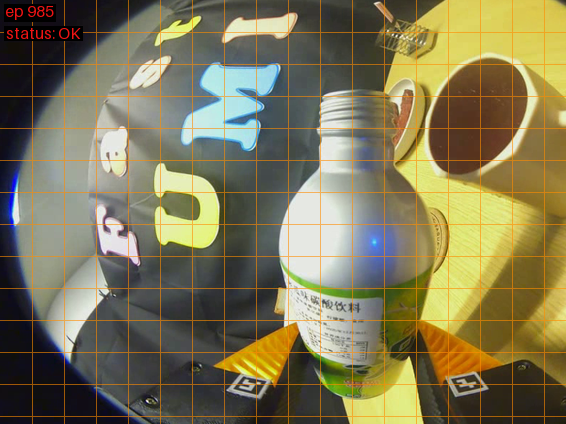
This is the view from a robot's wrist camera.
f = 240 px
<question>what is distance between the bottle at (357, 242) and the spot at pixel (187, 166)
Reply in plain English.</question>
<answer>81 cm or so.</answer>
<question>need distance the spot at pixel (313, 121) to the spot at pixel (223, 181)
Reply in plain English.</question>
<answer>Estimated: 35 cm.</answer>
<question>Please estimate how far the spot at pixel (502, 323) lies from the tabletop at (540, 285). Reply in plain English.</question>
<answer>I'd say 6 cm.</answer>
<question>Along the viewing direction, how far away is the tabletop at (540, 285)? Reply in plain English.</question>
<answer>9 cm.</answer>
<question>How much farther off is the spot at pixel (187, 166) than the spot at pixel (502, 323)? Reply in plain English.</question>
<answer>Estimated 65 cm.</answer>
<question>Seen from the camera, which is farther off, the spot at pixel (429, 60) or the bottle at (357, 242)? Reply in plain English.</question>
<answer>Probably the spot at pixel (429, 60).</answer>
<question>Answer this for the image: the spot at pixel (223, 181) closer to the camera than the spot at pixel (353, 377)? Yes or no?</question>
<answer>no</answer>
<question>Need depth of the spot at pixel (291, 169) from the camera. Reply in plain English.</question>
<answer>It's about 72 cm away.</answer>
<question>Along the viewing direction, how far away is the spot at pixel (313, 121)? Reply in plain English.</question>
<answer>It's about 67 cm away.</answer>
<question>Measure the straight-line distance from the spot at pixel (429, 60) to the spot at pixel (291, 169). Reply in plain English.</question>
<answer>Approximately 52 cm.</answer>
